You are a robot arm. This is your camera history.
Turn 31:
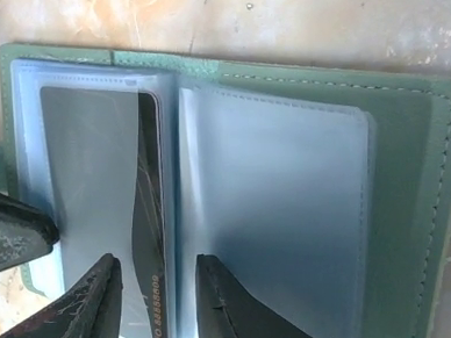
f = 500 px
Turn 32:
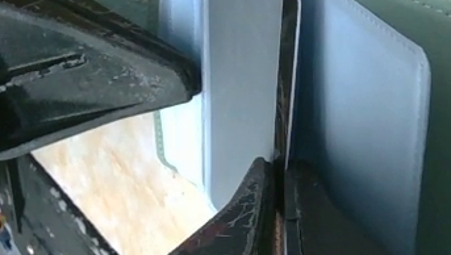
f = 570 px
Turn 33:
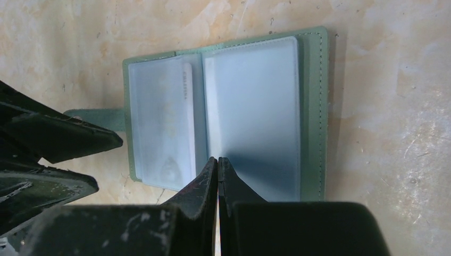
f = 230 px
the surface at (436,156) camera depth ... 102 millimeters
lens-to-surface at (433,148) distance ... 102 millimeters
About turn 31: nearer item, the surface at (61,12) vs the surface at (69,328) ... the surface at (69,328)
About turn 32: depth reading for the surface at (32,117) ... 209 millimeters
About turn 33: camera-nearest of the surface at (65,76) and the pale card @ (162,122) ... the pale card @ (162,122)
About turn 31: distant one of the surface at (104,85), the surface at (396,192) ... the surface at (104,85)
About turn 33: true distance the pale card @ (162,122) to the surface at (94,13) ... 131 millimeters
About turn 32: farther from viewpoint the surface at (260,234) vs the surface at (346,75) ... the surface at (346,75)
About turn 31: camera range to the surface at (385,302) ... 128 millimeters
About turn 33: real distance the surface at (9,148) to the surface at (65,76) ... 106 millimeters
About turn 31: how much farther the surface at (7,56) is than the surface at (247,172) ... 49 millimeters
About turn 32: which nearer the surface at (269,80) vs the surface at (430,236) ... the surface at (430,236)
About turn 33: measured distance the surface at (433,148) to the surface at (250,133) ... 86 millimeters
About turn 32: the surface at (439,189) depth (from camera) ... 115 millimeters
